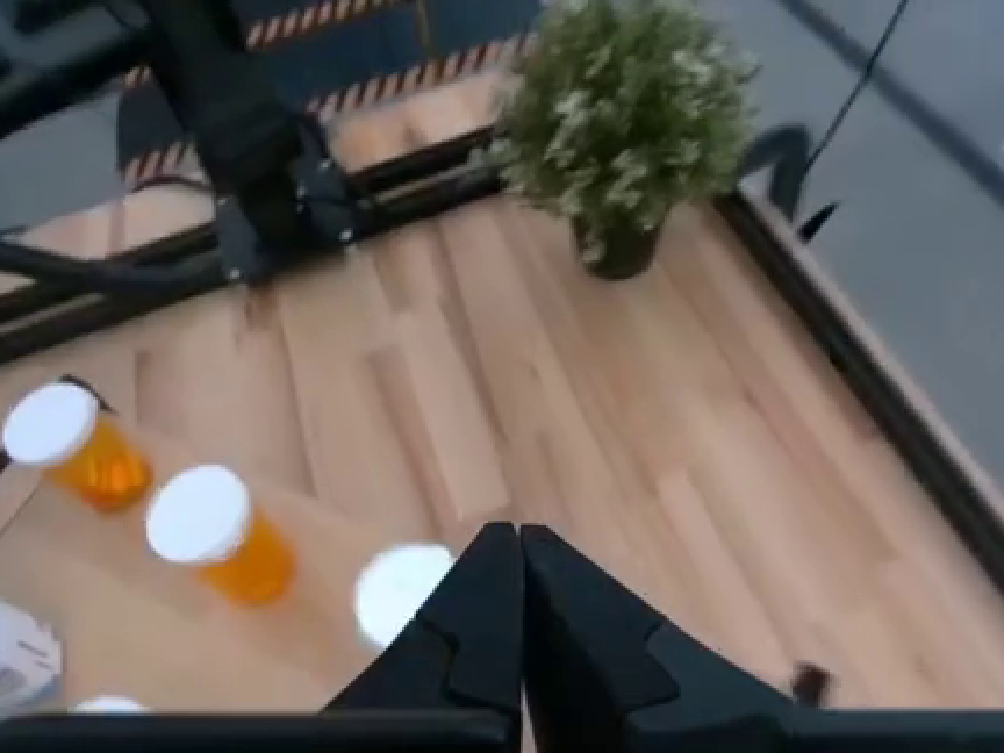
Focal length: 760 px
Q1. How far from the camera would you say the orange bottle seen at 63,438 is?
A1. approximately 35.7 cm

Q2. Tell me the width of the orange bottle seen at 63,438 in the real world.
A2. approximately 4.2 cm

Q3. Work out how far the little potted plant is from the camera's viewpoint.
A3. approximately 47.4 cm

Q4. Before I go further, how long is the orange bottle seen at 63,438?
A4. approximately 7.6 cm

